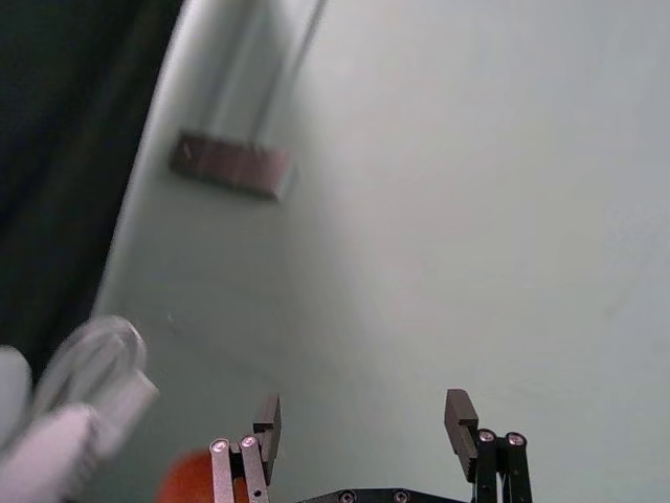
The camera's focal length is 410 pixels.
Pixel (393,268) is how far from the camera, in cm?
It's about 73.1 centimetres away.
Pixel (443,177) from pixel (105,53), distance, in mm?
The distance is about 696 millimetres.
